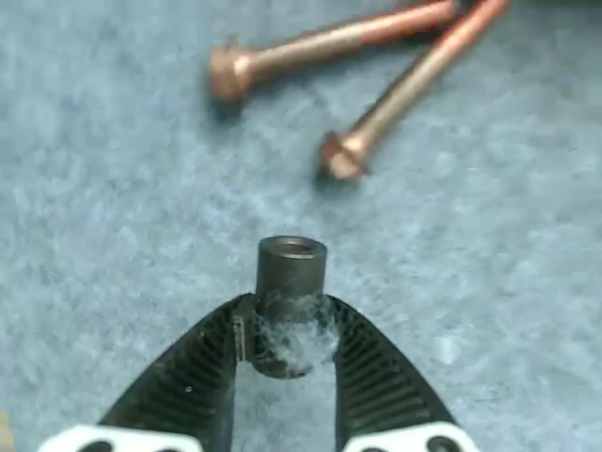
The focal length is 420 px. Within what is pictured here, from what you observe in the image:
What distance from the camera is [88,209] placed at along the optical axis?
0.499ft

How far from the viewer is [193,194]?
149mm

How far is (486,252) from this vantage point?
0.15 m

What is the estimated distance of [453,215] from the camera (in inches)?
5.88

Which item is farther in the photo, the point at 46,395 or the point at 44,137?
the point at 46,395

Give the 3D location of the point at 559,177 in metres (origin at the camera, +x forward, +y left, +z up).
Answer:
(0.145, -0.084, 0.017)

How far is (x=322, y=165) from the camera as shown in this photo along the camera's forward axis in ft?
0.48

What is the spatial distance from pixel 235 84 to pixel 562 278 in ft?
0.43

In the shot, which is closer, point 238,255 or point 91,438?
point 91,438

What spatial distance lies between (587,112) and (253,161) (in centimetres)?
11.2

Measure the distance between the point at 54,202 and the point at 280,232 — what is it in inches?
3.20

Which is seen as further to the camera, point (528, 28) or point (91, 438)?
point (528, 28)

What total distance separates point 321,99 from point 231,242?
5.9 centimetres

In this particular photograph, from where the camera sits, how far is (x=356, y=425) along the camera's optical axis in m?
0.08

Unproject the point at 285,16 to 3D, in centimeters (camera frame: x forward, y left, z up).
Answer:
(13.4, 0.8, 6.6)

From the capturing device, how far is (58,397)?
0.558 ft

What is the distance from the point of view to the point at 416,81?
0.13m

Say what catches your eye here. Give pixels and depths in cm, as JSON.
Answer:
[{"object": "grey worktop", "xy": [103, 198], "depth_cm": 15.1}, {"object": "dark sleeve", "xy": [291, 273], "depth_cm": 10.1}]
